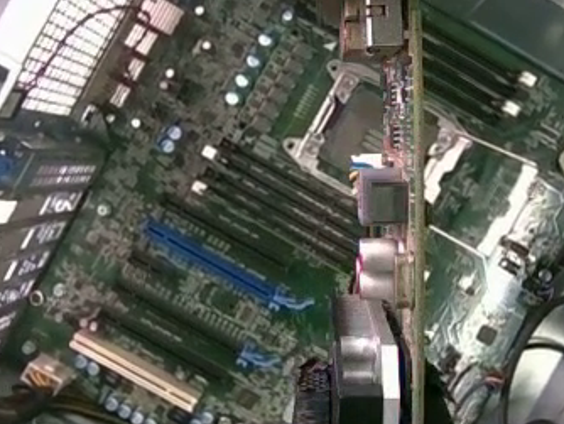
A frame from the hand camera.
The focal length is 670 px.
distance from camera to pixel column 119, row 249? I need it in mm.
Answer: Around 429 mm.
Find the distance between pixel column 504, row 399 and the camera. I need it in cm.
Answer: Around 40.6 cm.
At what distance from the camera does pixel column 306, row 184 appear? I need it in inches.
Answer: Around 16.3 in.
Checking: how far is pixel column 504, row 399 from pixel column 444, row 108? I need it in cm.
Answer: Around 18.4 cm.
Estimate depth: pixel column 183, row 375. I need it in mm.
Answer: Around 423 mm.
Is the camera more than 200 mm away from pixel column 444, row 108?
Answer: Yes.
